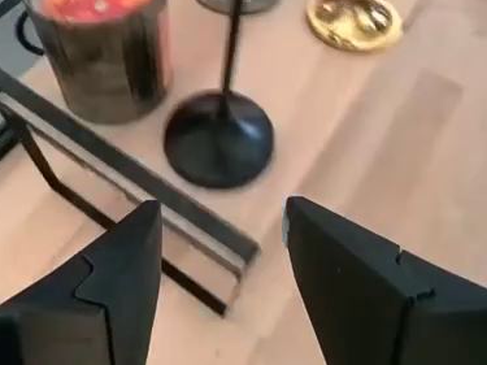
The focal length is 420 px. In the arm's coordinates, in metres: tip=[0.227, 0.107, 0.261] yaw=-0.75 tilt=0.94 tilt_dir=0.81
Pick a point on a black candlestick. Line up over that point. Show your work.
Black candlestick: pixel (220, 127)
Spot straight below the gripper: (190, 351)
Offset right in the image: about 0.015 m
Offset up in the image: about 0.101 m
Image right, in the arm's axes = (cos(yaw), sin(yaw)) = (cos(-0.75), sin(-0.75)) = (0.732, -0.682)
Image up, in the arm's axes = (-sin(yaw), cos(yaw)) = (0.682, 0.732)
Move = offset right * image right + offset up * image up = 0.015 * (0.732, -0.682) + 0.101 * (0.682, 0.732) = (0.080, 0.064) m
Target = tip + move = (0.227, 0.107) + (0.080, 0.064) = (0.307, 0.171) m
Distance to move = sqrt(0.080^2 + 0.064^2) = 0.102 m
Lined up to begin with (within 0.02 m)? 0.102 >= 0.02, so no
